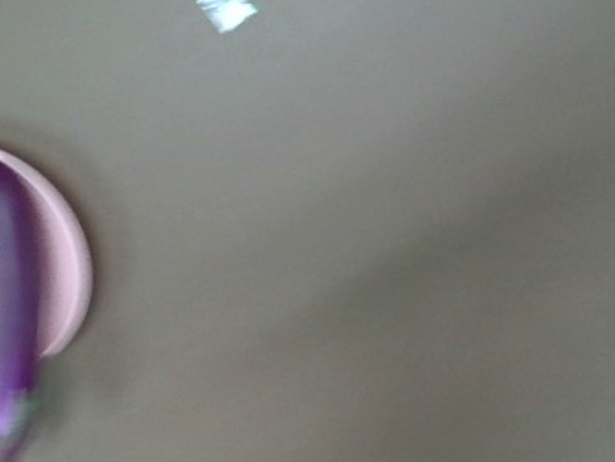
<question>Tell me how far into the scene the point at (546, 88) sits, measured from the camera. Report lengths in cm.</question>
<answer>51.1 cm</answer>
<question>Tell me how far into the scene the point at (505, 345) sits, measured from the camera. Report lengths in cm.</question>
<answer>56.7 cm</answer>
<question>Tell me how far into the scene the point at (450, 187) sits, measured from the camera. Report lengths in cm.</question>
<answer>53.9 cm</answer>
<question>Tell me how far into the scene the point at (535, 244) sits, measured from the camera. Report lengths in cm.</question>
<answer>54.3 cm</answer>
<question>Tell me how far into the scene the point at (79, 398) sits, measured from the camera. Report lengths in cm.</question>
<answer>62.5 cm</answer>
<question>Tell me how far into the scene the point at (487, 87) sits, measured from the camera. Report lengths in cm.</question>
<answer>51.6 cm</answer>
